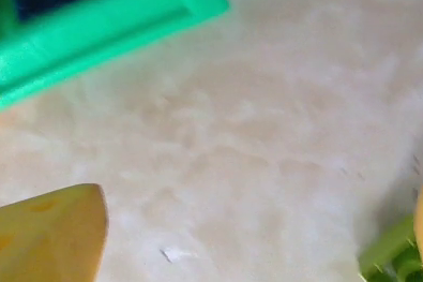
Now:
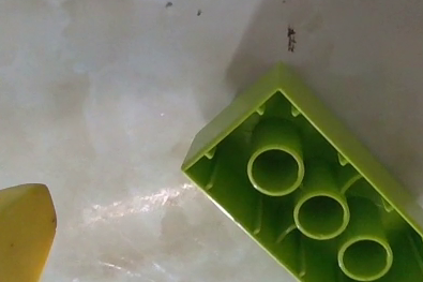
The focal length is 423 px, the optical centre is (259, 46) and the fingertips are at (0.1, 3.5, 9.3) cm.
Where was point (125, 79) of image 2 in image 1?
[310, 213]
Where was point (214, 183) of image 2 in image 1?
out of view
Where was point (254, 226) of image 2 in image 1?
out of view
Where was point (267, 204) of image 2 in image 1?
out of view
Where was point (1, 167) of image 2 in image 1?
[220, 270]
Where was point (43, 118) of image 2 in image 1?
[253, 236]
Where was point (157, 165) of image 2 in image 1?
[324, 275]
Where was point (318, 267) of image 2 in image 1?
out of view
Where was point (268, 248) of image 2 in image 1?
out of view
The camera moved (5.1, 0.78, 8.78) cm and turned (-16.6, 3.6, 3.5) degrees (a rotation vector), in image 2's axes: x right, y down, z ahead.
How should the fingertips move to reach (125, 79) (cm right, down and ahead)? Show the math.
Same point in image 1: (310, 213)
Lens distortion: small
Corrected for the turn = (310, 213) rotated by (16.6, -3.6, -3.5) degrees = (286, 80)
Disparity in x = 286 − 125 = 161 px
Pixels from centre = 286 − 259 = 27 px
Depth = (focal length × move right − pixels from centre × move ahead) ÷ disparity = (423 × 5.1 − 27 × 8.78) ÷ 161 = (2157.3 − 237.06) ÷ 161 = 1920.24 ÷ 161 = 11.9 cm
Right of the camera = (x − centre x) × depth ÷ focal length = (125 − 259) × 11.9 ÷ 423 = -3.8 cm
Down from the camera = (y − centre y) × depth ÷ focal length = (79 − 46) × 11.9 ÷ 423 = 0.9 cm
From the fingertips = (right, down, depth) − fingertips = (-3.8, 0.9, 11.9) − (0.1, 3.5, 9.3) = (-3.9, -2.6, 2.6) cm
Between the fingers? no
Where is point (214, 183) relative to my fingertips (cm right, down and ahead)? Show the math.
Same point in image 1: out of view, so can't triangulate
Estimated depth ≈ 9.9 cm
Right of the camera = (x − centre x) × depth ÷ focal length = (214 − 259) × 9.9 ÷ 423 = -1.1 cm
Down from the camera = (y − centre y) × depth ÷ focal length = (183 − 46) × 9.9 ÷ 423 = 3.2 cm
From the fingertips = (right, down, depth) − fingertips = (-1.1, 3.2, 9.9) − (0.1, 3.5, 9.3) = (-1.2, -0.3, 0.6) cm
Between the fingers? maybe
